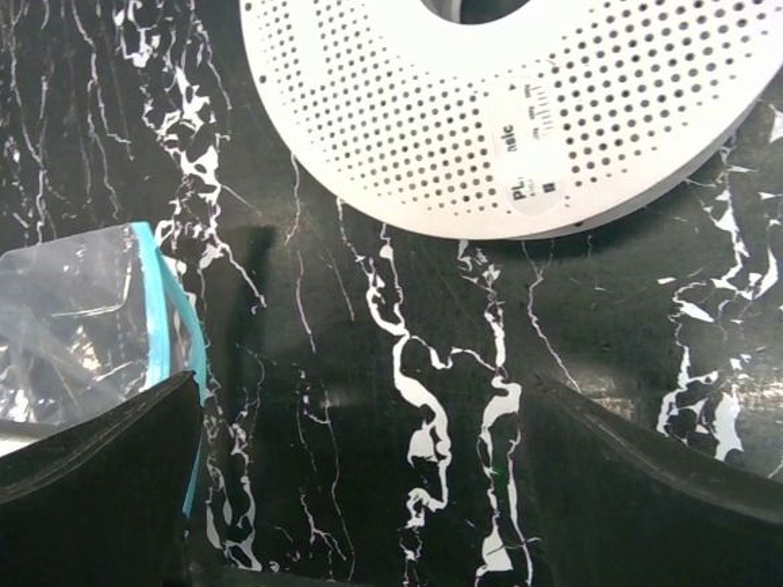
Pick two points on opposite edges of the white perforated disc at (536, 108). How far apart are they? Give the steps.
True size: about 16.6 cm
Endpoints: (265, 108), (751, 108)
Apparent size = 751 - 265 = 486 px
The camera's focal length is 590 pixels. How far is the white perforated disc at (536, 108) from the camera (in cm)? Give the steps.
Distance from the camera = focal length * true size / apparent size = 590 * 16.6 / 486 = 20.2 cm
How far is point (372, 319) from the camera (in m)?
0.298
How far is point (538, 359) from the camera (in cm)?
26.3
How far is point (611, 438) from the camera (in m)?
0.100
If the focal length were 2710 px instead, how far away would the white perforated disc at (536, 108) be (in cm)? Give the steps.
Distance from the camera = focal length * true size / apparent size = 2710 * 16.6 / 486 = 92.6 cm
